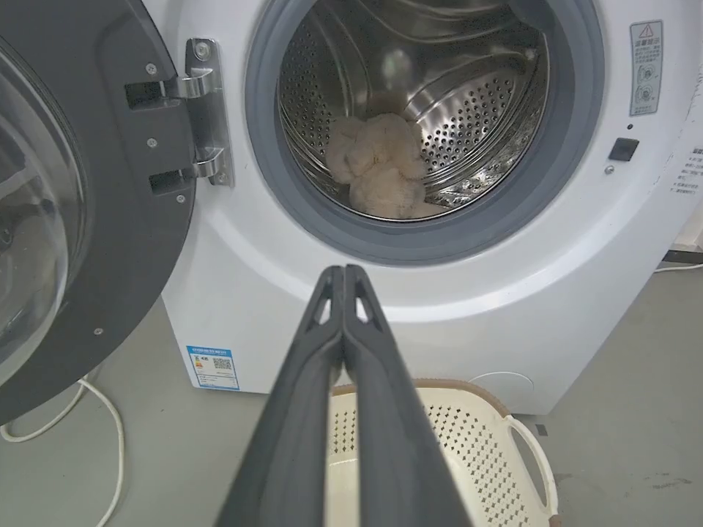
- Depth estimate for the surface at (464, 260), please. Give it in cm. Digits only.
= 44.1
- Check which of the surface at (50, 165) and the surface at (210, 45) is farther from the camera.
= surface at (210, 45)
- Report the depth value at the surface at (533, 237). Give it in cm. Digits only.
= 41.5
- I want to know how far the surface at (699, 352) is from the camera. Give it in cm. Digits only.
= 77.3
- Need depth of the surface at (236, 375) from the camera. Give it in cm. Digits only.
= 58.0
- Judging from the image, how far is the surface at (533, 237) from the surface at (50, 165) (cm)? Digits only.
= 45.8
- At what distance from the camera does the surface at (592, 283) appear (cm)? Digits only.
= 42.4
